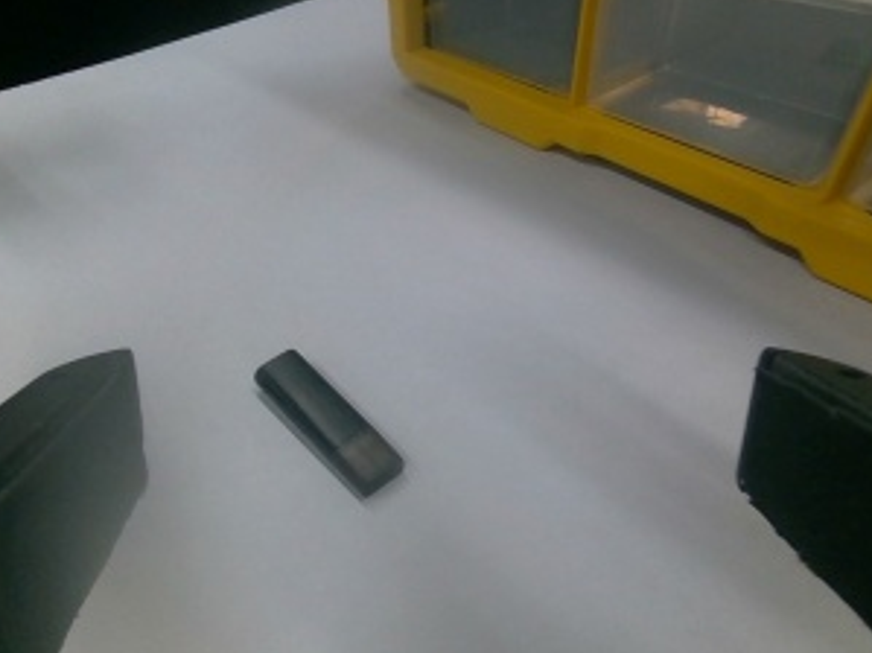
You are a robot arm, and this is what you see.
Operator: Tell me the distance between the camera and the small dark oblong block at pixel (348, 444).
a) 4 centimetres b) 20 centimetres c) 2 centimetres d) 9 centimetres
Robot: b) 20 centimetres
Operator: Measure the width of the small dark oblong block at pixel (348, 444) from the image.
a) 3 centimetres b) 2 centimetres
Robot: b) 2 centimetres
